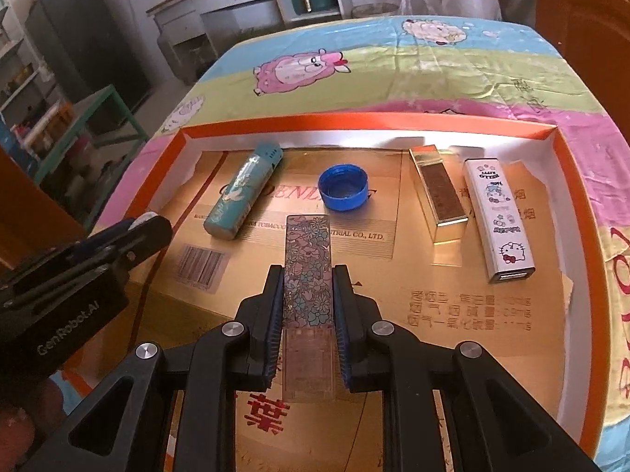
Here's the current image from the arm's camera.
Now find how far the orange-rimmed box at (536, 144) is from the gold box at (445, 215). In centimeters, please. 9.4 centimeters.
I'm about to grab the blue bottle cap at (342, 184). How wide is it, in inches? 1.2 inches.
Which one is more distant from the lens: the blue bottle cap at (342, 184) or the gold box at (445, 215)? The blue bottle cap.
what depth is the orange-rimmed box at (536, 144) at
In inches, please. 5.7 inches.
